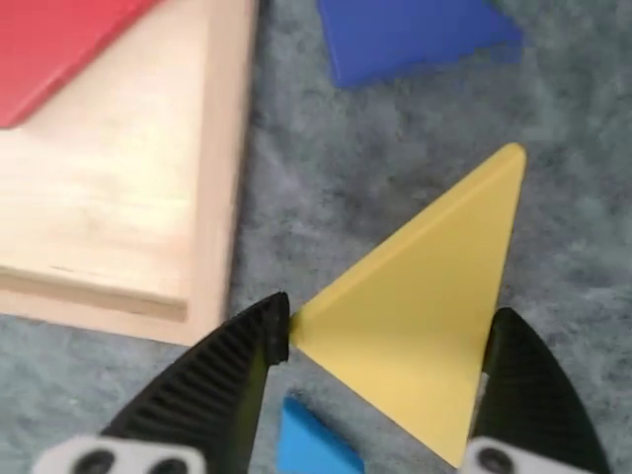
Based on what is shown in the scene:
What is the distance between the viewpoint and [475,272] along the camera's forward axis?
10.6 cm

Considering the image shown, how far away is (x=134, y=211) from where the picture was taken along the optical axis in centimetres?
14.4

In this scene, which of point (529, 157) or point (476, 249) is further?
point (529, 157)

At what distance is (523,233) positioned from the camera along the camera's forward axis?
0.469 feet

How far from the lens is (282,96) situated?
128 millimetres

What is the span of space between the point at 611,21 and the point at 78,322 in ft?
0.598

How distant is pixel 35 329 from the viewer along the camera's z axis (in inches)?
6.66

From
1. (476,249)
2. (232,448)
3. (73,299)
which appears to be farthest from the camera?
(73,299)

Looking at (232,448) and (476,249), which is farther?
(476,249)

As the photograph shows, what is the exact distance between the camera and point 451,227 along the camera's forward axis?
4.01 inches

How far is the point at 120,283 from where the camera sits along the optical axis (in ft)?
0.509

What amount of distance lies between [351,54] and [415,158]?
37mm

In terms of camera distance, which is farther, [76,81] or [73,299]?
[73,299]

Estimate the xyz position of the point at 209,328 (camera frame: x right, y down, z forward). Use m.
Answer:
(-0.034, 0.033, 0.153)

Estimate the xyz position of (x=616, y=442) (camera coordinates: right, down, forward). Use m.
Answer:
(0.123, 0.085, 0.179)

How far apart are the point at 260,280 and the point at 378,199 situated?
50mm

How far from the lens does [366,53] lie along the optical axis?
0.376 ft

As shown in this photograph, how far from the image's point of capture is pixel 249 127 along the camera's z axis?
132 millimetres

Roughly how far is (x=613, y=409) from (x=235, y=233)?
0.158 metres

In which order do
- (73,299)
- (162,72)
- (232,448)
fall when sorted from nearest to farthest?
1. (232,448)
2. (162,72)
3. (73,299)

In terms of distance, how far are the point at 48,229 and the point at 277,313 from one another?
88 mm

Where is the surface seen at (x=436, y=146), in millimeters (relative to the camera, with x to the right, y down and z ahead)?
(37, -25, 132)

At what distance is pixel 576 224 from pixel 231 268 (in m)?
0.112
